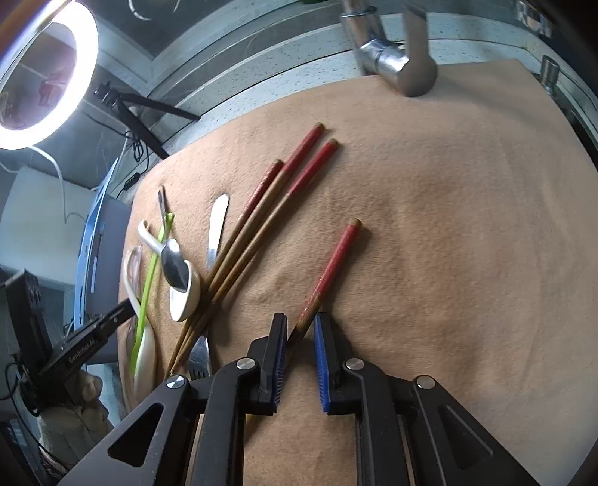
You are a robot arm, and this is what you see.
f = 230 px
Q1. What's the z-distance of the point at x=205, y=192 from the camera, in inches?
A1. 7.8 in from the camera.

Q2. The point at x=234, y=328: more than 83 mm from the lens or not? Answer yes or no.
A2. Yes.

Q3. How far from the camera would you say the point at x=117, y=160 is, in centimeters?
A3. Somewhere near 25.8 cm.

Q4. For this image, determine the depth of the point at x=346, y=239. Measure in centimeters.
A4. 12.3 cm, roughly.

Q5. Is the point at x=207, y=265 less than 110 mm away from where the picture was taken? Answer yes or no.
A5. No.

